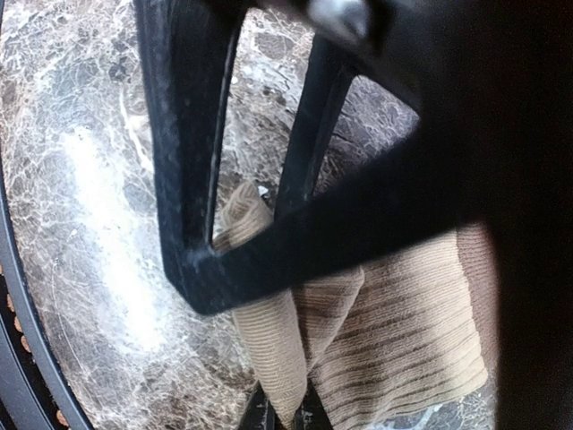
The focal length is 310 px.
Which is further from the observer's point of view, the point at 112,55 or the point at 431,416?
the point at 431,416

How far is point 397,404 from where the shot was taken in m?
0.10

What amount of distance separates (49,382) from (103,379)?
23mm

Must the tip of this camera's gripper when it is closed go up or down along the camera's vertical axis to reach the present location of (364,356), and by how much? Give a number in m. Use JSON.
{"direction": "down", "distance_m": 0.020}

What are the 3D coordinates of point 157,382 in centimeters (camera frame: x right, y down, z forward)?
(-4.2, 5.8, 9.0)

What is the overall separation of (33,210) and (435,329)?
0.477 ft

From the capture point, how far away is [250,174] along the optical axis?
88mm

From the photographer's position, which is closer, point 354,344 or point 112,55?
point 112,55

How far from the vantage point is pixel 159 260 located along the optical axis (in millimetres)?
86

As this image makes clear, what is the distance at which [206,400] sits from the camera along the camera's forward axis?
0.09m

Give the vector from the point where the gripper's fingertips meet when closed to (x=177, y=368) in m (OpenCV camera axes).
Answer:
(-0.035, 0.021, 0.010)

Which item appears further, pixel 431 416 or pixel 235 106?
pixel 431 416

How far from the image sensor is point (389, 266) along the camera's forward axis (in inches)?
3.76

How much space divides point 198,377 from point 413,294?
0.08 meters

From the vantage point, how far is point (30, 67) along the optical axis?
0.226 ft

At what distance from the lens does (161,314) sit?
0.09 m

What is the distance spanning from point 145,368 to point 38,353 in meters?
0.04

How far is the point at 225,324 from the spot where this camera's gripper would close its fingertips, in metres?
0.02

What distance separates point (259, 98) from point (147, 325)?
0.255ft

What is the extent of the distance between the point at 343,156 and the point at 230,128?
36mm

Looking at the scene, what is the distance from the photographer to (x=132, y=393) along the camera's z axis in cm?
8.9

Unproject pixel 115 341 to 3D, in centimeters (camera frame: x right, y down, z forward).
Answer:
(-5.3, 4.1, 8.5)

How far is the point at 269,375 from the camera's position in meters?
0.07

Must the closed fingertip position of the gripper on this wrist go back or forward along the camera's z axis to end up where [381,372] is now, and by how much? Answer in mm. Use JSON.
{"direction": "forward", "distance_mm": 18}

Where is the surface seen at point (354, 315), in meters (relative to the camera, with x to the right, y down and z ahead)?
(0.025, 0.033, 0.097)
